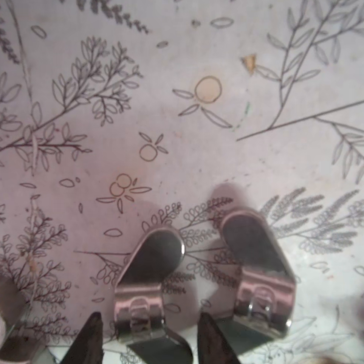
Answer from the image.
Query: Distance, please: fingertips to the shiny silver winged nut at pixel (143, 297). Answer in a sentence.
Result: The straight-line distance between the gripper tips and the shiny silver winged nut at pixel (143, 297) is 0.6 inches.
